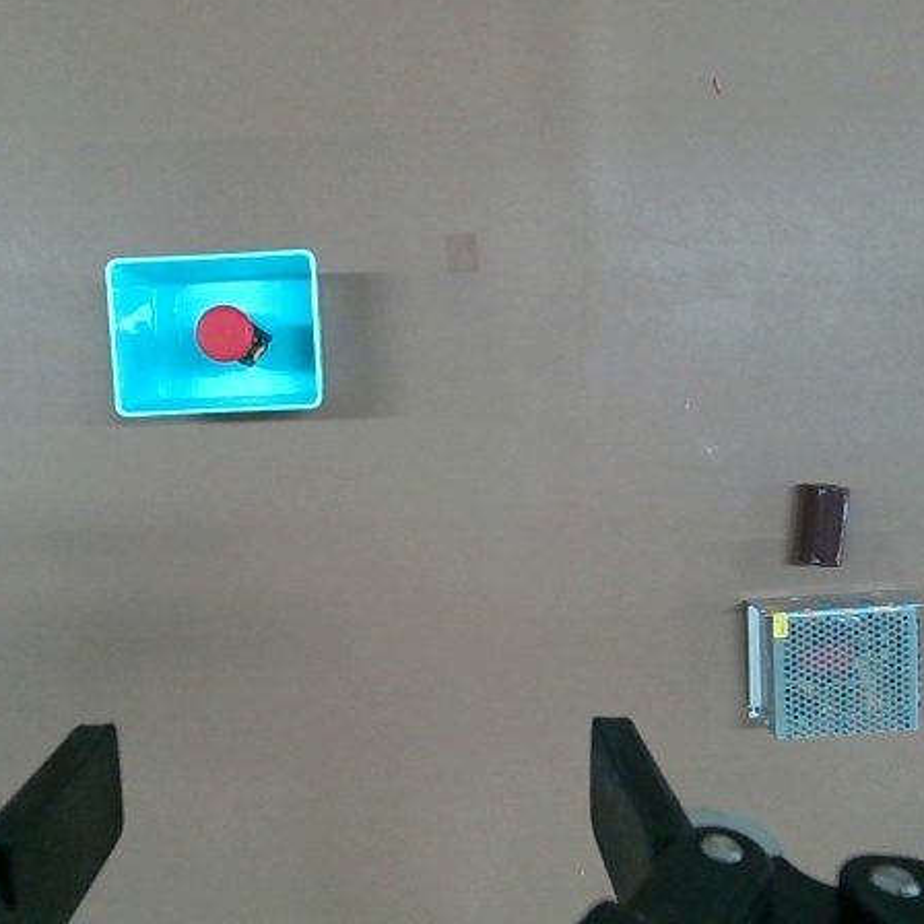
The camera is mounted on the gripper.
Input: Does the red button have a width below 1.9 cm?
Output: No.
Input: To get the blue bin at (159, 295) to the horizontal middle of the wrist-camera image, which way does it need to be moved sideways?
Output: right
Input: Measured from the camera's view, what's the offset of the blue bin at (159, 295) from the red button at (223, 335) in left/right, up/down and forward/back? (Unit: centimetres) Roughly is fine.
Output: left 7, up 4, forward 8
